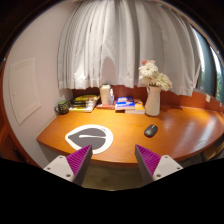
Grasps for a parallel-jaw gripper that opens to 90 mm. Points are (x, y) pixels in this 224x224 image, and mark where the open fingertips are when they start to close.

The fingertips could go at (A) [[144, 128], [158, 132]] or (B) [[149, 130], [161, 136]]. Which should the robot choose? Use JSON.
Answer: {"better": "A", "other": "finger_hits_object"}

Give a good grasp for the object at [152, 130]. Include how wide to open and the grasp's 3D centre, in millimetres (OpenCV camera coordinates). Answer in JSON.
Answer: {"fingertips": [[143, 129], [157, 134]], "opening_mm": 87, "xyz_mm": [217, 112, 450]}

